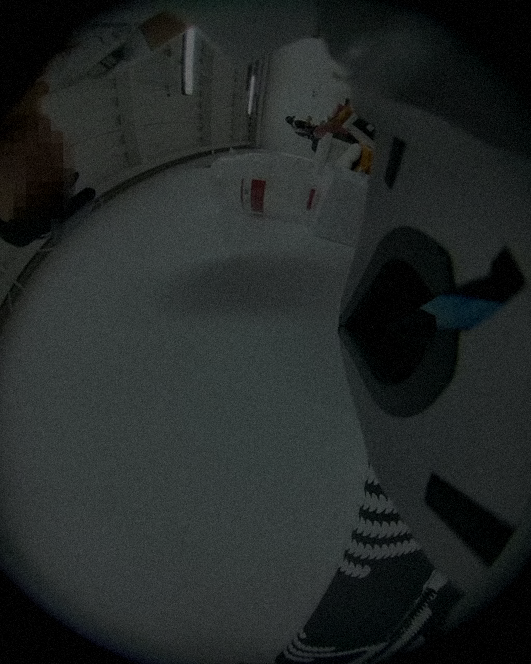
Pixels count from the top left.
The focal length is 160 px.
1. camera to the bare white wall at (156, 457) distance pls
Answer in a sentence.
The bare white wall at (156, 457) lies at roughly 24.6 centimeters from the camera.
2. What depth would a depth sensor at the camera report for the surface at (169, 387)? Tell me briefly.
The surface at (169, 387) is at a depth of 32.1 centimeters.
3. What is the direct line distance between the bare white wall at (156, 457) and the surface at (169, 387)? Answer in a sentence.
The bare white wall at (156, 457) and the surface at (169, 387) are 16.5 centimeters apart.
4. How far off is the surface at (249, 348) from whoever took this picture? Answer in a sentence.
The photo places the surface at (249, 348) at a depth of 38.7 centimeters.
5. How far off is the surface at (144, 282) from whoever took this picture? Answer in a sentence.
By my estimate, the surface at (144, 282) is 44.6 centimeters from the camera.
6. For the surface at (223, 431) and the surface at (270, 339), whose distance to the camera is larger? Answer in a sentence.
Out of the surface at (223, 431) and the surface at (270, 339), the one further from the camera is the surface at (270, 339).
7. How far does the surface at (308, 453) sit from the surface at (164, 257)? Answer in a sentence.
The straight-line distance between the surface at (164, 257) and the surface at (308, 453) is 76.0 centimeters.
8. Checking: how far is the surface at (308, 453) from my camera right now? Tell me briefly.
The surface at (308, 453) sits 28.5 centimeters from the camera.
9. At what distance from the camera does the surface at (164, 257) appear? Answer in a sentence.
Measured from the camera, the surface at (164, 257) is 50.5 centimeters away.
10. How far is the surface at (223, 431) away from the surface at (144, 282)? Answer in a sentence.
Going straight from the surface at (223, 431) to the surface at (144, 282) covers 52.1 centimeters.
